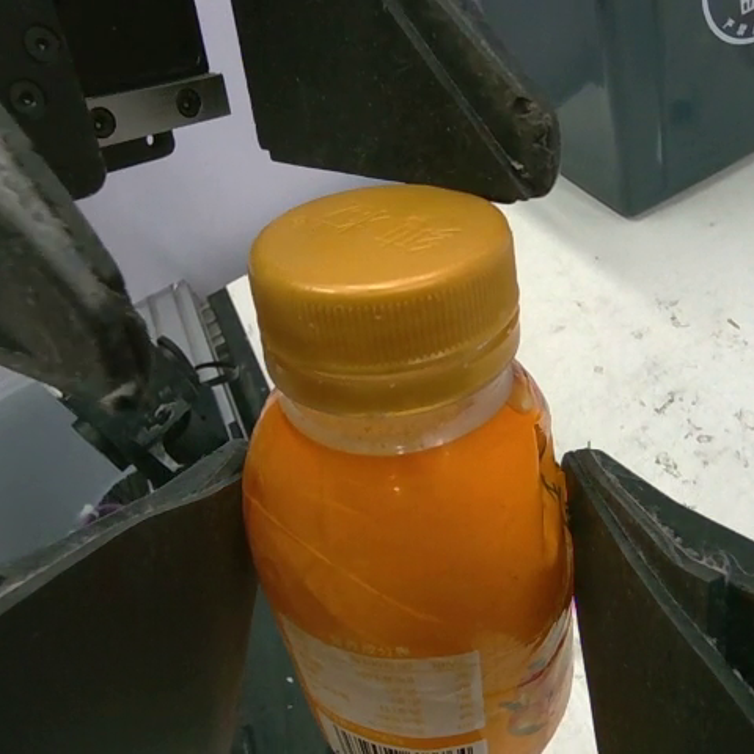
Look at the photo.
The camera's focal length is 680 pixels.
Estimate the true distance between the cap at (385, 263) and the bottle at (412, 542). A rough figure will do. They're about 4 centimeters apart.
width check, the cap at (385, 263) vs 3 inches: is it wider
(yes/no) No.
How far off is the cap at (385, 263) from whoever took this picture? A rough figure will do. It's roughly 9 centimeters from the lens.
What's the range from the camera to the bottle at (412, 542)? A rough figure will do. Looks like 10 centimeters.
